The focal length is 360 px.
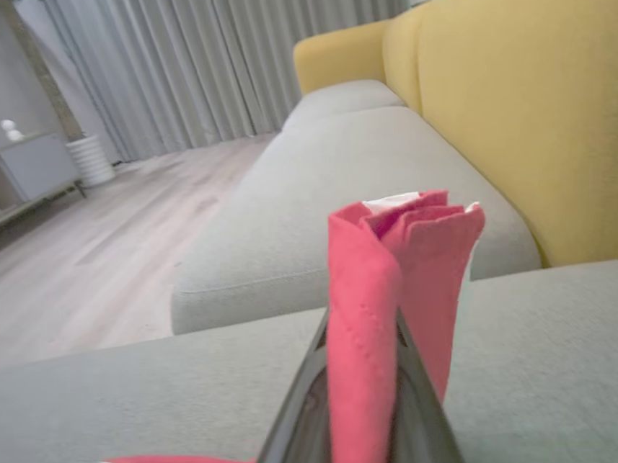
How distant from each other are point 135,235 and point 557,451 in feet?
6.355

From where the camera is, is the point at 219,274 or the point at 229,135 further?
the point at 229,135

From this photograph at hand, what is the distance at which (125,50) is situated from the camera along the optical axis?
340.5 cm

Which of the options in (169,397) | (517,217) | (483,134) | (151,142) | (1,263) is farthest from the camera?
(151,142)

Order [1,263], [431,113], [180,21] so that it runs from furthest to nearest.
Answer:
[180,21] → [1,263] → [431,113]

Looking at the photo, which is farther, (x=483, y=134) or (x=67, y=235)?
(x=67, y=235)

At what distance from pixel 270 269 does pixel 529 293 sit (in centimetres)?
33.7

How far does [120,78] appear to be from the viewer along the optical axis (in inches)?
137.98

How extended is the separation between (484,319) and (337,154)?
63.7cm

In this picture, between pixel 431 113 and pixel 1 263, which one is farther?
pixel 1 263

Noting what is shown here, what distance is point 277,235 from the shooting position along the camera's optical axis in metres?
0.566

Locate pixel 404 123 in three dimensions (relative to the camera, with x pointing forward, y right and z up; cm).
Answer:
(104.4, 27.9, 31.6)

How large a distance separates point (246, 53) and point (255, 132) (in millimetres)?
659

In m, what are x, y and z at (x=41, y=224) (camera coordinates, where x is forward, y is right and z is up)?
(2.483, -1.693, 0.038)

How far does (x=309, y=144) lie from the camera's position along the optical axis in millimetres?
1004

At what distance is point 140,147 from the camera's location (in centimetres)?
374.9

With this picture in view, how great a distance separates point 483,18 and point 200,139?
3.334 meters

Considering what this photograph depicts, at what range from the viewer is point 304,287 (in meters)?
0.499

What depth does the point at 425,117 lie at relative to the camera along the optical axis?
124.6cm

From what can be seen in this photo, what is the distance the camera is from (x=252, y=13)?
3.170 meters

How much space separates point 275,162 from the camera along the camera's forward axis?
37.51 inches

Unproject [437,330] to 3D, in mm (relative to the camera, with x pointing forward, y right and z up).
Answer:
(136, 52, -40)

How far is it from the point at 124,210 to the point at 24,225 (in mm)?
854
